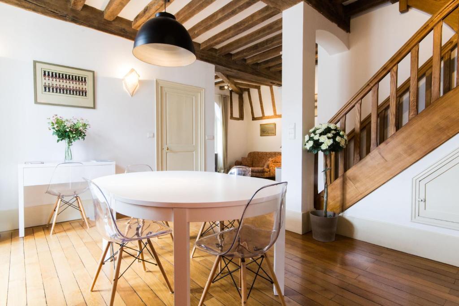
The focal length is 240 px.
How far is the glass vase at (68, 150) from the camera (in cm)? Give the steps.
Edges: (68, 140), (68, 161)
Real span ≈ 28.1 cm
Apparent span = 161 - 140 = 21 px
Distance from the camera = focal length * real span / apparent span = 240 * 28.1 / 21 = 321.1 cm
